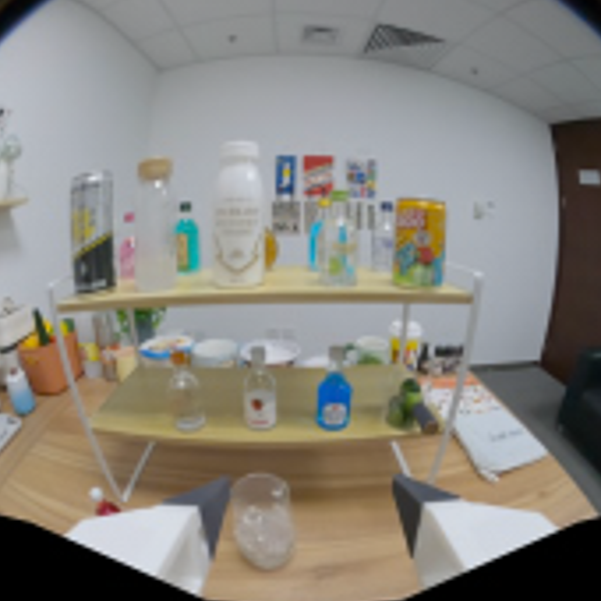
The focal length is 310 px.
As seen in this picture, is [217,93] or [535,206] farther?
[535,206]

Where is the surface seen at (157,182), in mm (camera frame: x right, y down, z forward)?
(-147, -127, 280)

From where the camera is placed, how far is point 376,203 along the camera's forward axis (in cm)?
204.5

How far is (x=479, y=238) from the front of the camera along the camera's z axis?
2.128 metres

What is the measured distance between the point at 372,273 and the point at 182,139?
2.098m

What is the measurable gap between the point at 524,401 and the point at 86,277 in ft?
8.696

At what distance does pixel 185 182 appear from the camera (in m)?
1.961

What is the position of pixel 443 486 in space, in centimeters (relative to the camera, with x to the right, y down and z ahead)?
(24.0, 30.2, 40.5)

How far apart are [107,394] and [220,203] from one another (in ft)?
2.238

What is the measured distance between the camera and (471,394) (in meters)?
0.691

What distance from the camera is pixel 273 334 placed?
2211 millimetres

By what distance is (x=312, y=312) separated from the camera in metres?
2.211

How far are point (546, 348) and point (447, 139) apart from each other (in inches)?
86.04

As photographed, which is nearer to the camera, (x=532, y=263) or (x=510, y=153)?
(x=510, y=153)

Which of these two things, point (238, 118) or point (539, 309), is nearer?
point (238, 118)

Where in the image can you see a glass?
(263, 521)

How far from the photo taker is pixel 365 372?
1.620ft

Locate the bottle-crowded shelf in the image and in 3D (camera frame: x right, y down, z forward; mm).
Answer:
(295, 408), at (-7, 141, 388)

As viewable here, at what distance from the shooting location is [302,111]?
188.5 centimetres
